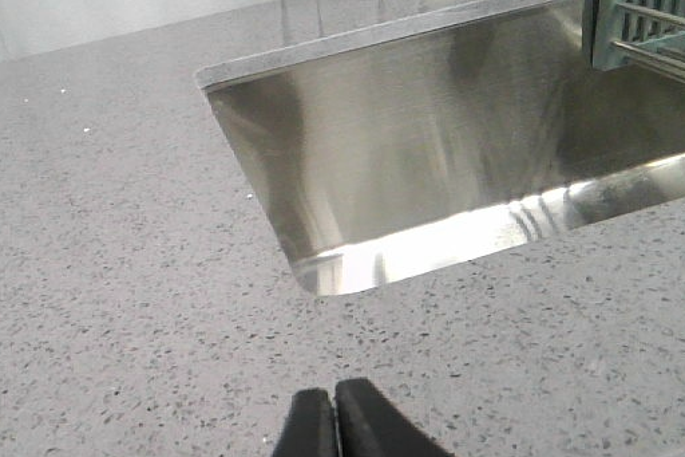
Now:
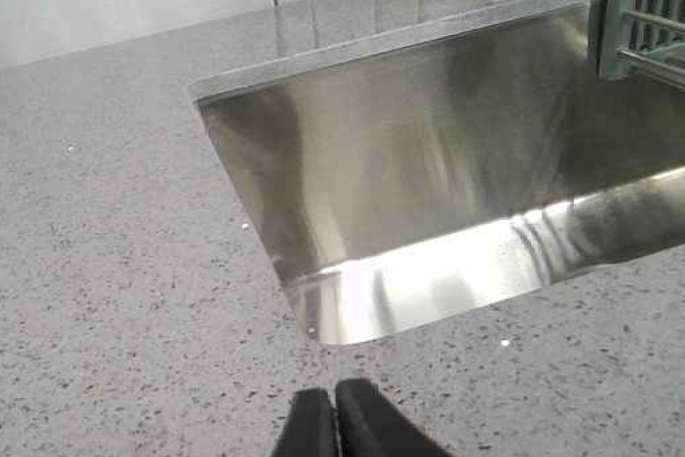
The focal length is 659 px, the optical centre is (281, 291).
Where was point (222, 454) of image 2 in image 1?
[225, 385]
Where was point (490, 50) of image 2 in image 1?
[487, 40]
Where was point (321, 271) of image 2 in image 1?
[321, 254]
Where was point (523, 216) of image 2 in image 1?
[521, 202]
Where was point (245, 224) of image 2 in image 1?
[249, 195]
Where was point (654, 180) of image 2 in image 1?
[649, 167]
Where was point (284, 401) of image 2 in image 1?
[280, 341]
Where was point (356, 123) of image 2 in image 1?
[358, 110]
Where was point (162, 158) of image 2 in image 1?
[172, 138]
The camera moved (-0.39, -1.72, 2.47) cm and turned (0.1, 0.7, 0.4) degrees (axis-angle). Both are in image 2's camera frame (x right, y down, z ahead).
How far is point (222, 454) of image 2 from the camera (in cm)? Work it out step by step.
Match in image 1: (225, 385)
Lens distortion: small
Corrected for the turn = (225, 385) rotated by (-0.1, -0.7, -0.4) degrees = (218, 387)
Disparity in y = 387 - 454 = -67 px
Pixels from centre = 387 - 291 = 96 px
Depth = (focal length × move down - pixels from centre × move ahead) / disparity = (659 × (-1.72) - 96 × 2.47) / (-67) = (-1133.48 - 237.12) / (-67) = -1370.6 / (-67) = 20.5 cm
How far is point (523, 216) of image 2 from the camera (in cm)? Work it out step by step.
Match in image 1: (521, 202)
Lens distortion: small
Corrected for the turn = (521, 202) rotated by (-0.1, -0.7, -0.4) degrees = (511, 202)
Disparity in y = 202 - 216 = -14 px
Pixels from centre = 202 - 291 = -89 px
Depth = (focal length × move down - pixels from centre × move ahead) / disparity = (659 × (-1.72) - (-89) × 2.47) / (-14) = (-1133.48 - (-219.83)) / (-14) = -913.65 / (-14) = 65.3 cm
